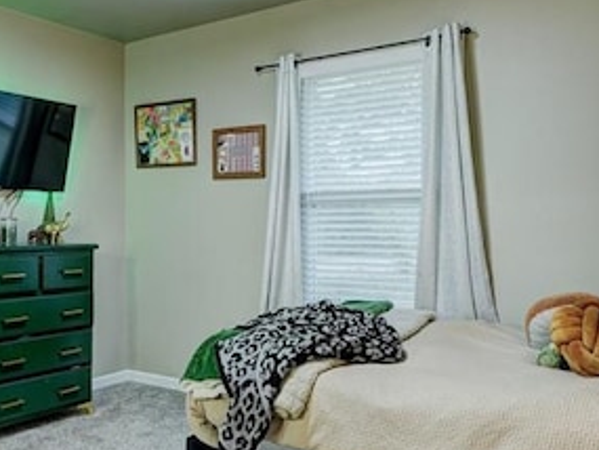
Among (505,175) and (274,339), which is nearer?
(274,339)

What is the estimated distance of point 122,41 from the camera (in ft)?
14.5

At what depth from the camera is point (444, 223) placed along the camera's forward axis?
3.31 metres

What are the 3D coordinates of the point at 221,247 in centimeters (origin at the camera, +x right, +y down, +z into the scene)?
(-52, 14, 412)

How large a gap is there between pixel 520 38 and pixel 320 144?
1.15m

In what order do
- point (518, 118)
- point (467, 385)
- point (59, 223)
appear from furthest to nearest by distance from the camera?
1. point (59, 223)
2. point (518, 118)
3. point (467, 385)

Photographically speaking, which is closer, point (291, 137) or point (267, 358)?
point (267, 358)

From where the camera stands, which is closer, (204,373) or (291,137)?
(204,373)

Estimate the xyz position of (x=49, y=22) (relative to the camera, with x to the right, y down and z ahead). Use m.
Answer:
(-1.62, -1.31, 3.90)

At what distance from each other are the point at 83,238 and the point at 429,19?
254 cm

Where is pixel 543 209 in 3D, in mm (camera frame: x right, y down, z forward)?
(1131, -76, 3192)

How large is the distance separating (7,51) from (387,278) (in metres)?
2.61

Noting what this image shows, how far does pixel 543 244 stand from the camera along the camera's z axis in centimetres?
319

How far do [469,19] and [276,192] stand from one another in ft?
4.49

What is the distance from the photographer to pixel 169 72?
14.1ft

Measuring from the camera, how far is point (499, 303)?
328 centimetres

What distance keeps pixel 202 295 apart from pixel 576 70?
2.49 m

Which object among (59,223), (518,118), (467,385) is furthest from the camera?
(59,223)

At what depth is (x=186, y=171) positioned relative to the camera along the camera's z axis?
4246mm

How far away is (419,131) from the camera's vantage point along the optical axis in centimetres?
346

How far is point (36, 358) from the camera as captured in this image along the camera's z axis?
3.31 metres

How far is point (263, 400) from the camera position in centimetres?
216

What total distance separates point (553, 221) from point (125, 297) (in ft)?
9.29
